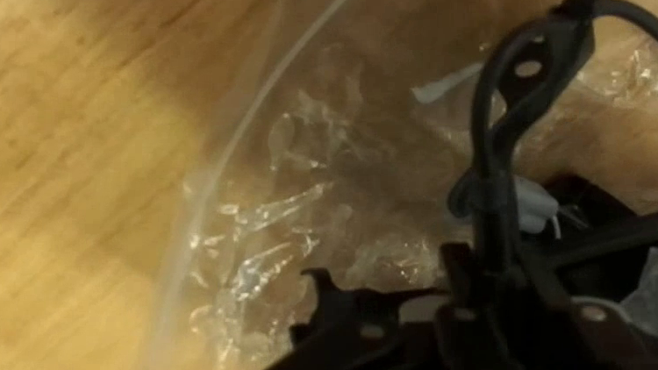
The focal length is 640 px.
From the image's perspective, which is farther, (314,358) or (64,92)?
(64,92)

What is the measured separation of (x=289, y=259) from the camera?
0.661ft

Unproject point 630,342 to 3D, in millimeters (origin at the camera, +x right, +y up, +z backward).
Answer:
(54, -28, -111)

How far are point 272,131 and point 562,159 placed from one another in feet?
0.305

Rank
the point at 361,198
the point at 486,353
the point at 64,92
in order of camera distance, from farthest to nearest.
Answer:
the point at 361,198, the point at 64,92, the point at 486,353

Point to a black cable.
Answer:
[494, 223]

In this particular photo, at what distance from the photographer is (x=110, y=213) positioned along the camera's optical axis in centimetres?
19.1

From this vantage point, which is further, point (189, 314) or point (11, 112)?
point (189, 314)

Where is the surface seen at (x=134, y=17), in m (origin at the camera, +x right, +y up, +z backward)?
(-0.048, 0.041, -0.168)

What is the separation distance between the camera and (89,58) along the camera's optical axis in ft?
0.561

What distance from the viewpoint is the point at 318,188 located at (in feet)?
0.632

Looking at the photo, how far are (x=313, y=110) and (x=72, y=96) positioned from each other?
0.062 meters

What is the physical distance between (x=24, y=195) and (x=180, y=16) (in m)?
0.067

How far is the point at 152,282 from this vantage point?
0.204 meters

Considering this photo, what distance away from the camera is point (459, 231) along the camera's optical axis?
0.201 metres

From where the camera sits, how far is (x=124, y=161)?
0.185m

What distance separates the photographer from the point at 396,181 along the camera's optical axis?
7.62 inches

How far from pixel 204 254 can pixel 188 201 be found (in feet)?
0.061
